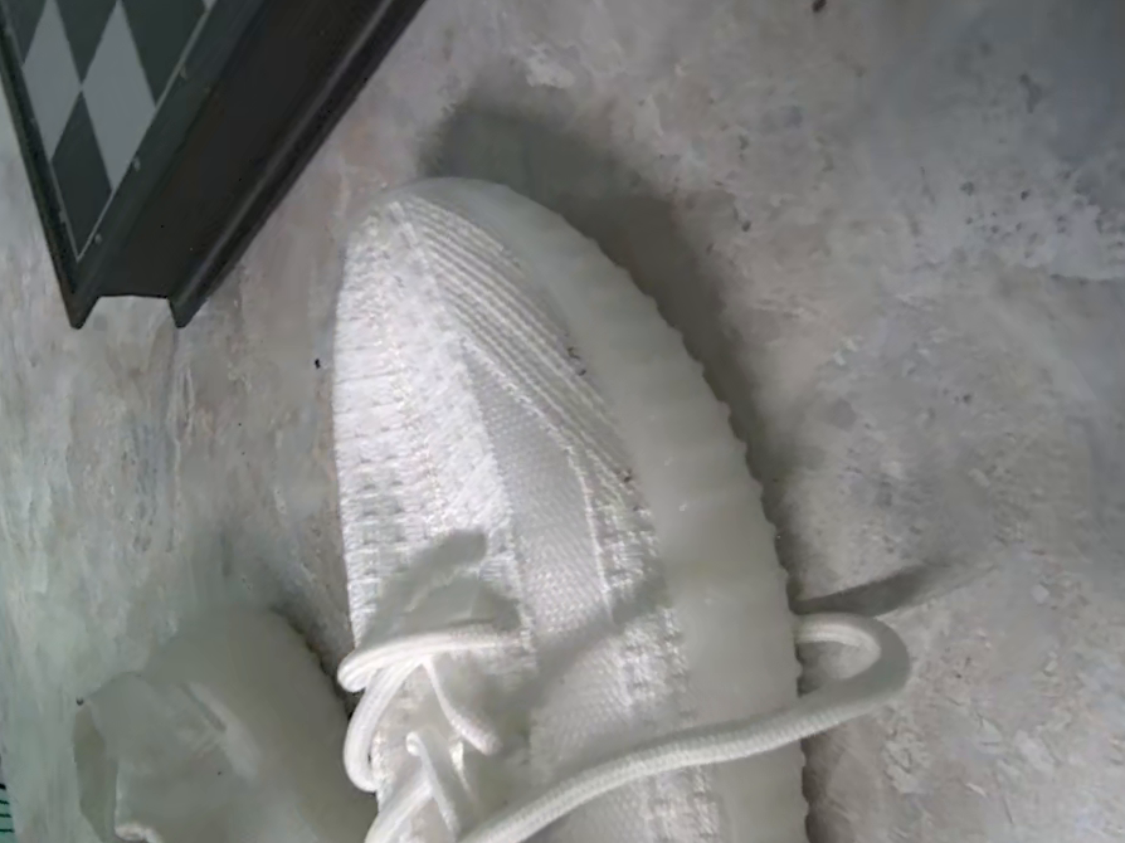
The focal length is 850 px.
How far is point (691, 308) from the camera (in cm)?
16.8
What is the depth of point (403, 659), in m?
0.161
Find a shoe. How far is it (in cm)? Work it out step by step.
Pixel: (579, 725)
Edges: (350, 722), (902, 688)
Size in the image = sqrt((902 - 350)^2 + (722 - 688)^2) = 553 px
Actual size: about 10.3 cm
Depth = focal length * actual size / size in the image = 850 * 10.3 / 553 = 15.8 cm
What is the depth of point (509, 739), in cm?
15.0
